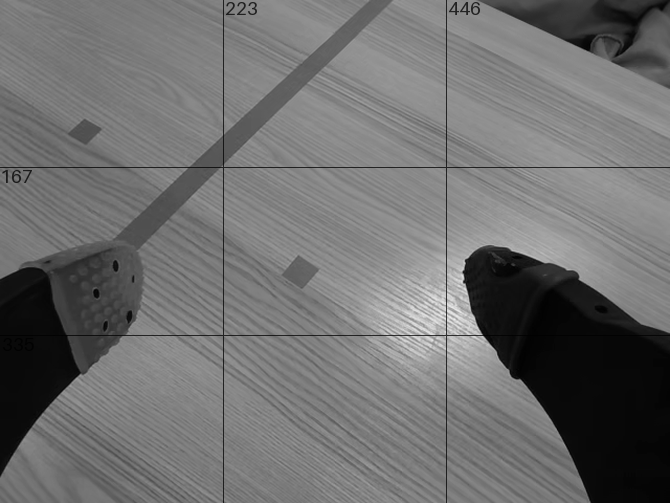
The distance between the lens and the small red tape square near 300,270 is 30.5 centimeters.
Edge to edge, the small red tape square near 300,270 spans 2.0 centimeters.
